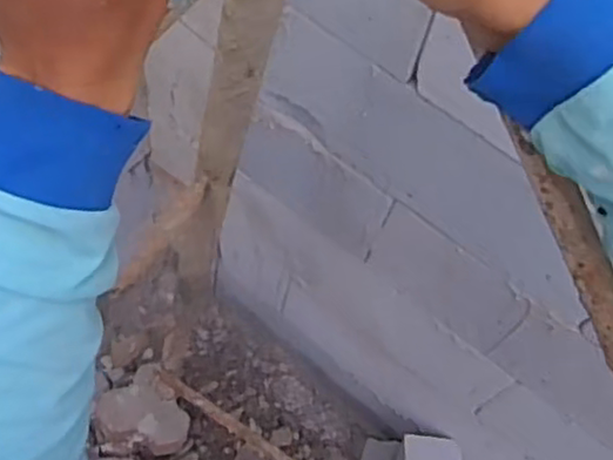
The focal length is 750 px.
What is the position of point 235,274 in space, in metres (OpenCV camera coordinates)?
(-0.160, 0.099, 1.663)

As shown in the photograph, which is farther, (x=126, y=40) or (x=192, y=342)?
(x=192, y=342)

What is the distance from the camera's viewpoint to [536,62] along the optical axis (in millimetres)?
325

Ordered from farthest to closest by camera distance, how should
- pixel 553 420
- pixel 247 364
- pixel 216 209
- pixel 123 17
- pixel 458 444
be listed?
pixel 247 364
pixel 458 444
pixel 553 420
pixel 216 209
pixel 123 17

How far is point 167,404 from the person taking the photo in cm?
160.2

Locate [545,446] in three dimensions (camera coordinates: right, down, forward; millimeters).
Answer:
(405, 372, 1305)

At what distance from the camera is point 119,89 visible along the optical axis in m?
0.290

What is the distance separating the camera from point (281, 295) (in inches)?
62.12

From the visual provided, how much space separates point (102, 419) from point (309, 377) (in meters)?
0.515

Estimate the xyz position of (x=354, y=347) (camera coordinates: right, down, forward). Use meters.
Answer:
(0.095, 0.244, 1.548)

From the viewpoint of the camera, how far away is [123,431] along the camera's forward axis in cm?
157.5

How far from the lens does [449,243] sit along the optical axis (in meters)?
1.059

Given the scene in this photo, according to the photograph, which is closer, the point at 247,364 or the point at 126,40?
the point at 126,40

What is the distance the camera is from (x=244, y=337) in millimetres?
1837

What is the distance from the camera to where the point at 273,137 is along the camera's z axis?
121.9 cm

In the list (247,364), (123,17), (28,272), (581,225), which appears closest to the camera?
(123,17)

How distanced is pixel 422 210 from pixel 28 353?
821 mm

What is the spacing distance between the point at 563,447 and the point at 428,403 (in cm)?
29.0

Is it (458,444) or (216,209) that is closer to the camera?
(216,209)

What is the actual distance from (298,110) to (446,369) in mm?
549

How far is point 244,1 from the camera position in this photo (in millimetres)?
537

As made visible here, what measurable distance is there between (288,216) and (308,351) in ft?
1.517

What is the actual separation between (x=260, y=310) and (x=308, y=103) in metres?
0.742
